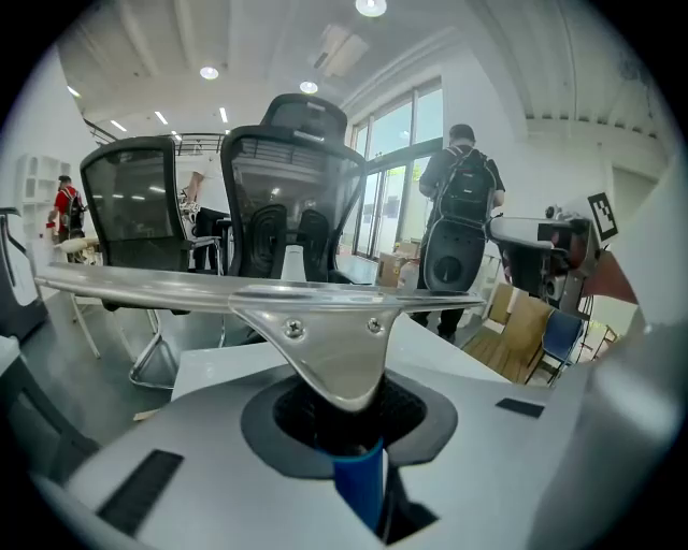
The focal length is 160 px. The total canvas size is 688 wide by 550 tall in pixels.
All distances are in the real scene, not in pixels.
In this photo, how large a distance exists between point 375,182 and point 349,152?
401.4 cm

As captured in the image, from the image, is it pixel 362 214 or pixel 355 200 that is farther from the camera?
pixel 362 214

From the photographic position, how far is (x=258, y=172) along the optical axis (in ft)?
1.429

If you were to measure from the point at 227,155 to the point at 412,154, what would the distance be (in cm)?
378.0

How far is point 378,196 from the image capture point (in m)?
3.829

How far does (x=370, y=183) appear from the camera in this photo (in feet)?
13.136

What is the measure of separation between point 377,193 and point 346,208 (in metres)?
3.797

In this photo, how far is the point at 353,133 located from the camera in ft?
13.705

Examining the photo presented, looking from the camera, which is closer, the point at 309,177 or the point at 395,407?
the point at 395,407

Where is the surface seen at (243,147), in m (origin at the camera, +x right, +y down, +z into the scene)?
(-0.297, -0.391, 0.371)

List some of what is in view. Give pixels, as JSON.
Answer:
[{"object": "blue-handled silver metal squeegee", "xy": [334, 345]}]

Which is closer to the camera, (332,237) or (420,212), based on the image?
(332,237)

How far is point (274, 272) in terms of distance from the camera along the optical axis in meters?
0.544

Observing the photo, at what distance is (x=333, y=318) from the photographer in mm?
85

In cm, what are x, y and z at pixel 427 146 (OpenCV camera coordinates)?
(168.0, -256.7, 248.3)

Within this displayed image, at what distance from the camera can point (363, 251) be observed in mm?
4459

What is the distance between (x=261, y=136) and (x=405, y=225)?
11.351 ft

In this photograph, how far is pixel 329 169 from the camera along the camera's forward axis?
51.2 centimetres
